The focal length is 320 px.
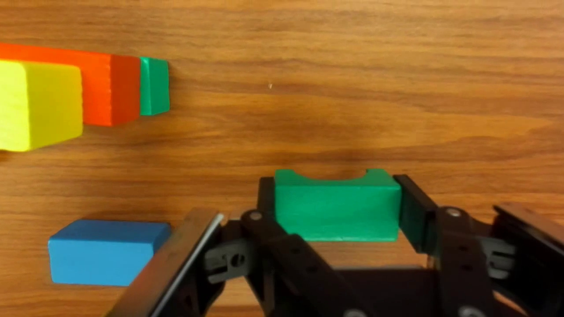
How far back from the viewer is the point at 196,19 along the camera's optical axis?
19.2 centimetres

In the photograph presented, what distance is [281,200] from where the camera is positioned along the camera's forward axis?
154 mm

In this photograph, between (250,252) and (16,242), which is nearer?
(250,252)

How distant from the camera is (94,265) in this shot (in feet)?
0.61

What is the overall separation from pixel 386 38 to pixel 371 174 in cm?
8.5

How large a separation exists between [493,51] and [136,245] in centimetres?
24.0

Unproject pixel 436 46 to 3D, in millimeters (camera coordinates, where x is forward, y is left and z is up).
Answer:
(195, -93, 69)

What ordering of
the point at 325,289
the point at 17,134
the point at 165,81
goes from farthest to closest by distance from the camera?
1. the point at 165,81
2. the point at 17,134
3. the point at 325,289

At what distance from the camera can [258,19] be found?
0.19 metres

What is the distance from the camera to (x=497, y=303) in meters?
0.07

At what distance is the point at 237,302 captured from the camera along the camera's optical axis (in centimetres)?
23.7

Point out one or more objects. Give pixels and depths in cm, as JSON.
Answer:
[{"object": "green block", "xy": [337, 213], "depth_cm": 15.6}, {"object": "blue block", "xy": [102, 262], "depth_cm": 18.6}]

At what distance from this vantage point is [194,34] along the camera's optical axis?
0.19 meters

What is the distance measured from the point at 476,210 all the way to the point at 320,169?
0.11 m

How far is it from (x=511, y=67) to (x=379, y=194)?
0.13 meters

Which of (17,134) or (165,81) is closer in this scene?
(17,134)

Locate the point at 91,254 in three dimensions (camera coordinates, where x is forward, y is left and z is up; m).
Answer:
(0.185, 0.109, -0.054)

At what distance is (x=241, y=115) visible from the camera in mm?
205
